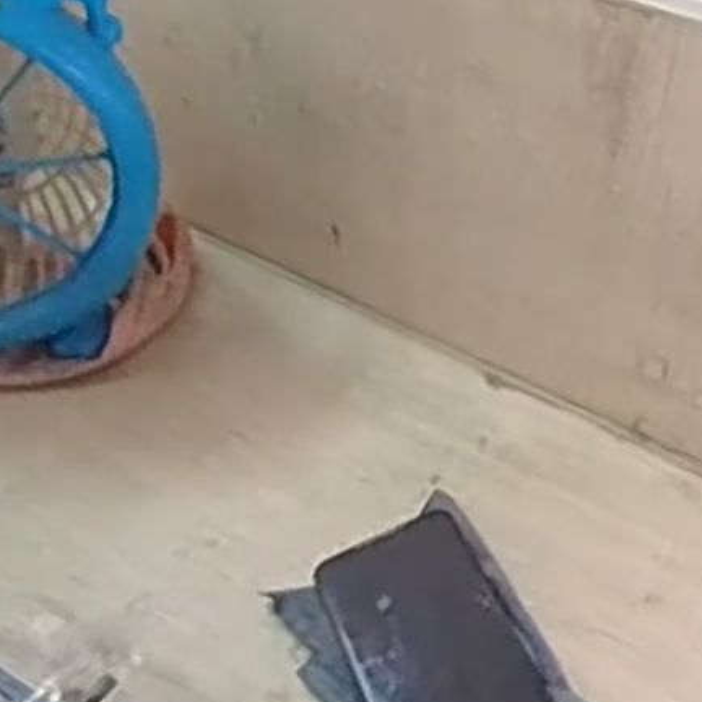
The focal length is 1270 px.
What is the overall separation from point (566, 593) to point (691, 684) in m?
0.08

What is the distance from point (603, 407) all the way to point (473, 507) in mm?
104

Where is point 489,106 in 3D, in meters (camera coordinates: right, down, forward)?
(0.074, -0.130, 0.660)

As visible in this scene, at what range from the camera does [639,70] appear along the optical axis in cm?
57.5

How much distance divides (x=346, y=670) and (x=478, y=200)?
264 mm

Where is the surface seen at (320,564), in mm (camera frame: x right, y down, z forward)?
(-14, 109, 662)

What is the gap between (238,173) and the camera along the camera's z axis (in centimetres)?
82.6

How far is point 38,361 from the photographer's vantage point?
795 mm

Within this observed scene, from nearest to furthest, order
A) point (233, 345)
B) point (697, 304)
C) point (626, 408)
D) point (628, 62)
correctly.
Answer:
point (628, 62)
point (697, 304)
point (626, 408)
point (233, 345)

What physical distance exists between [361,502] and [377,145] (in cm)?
20.4

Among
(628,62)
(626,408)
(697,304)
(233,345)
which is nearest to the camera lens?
(628,62)

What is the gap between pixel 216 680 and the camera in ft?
2.11

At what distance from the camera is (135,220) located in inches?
30.03

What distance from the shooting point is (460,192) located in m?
0.72

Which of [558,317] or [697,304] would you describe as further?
[558,317]

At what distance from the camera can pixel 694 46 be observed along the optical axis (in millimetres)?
548

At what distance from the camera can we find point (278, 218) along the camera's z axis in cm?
82.2

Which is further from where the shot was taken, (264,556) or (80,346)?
(80,346)

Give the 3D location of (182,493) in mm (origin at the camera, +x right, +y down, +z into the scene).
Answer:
(-92, 78, 724)

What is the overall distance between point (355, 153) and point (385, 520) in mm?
216

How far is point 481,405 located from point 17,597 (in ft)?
0.91

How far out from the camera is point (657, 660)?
62.8 centimetres

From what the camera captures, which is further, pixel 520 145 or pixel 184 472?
pixel 184 472
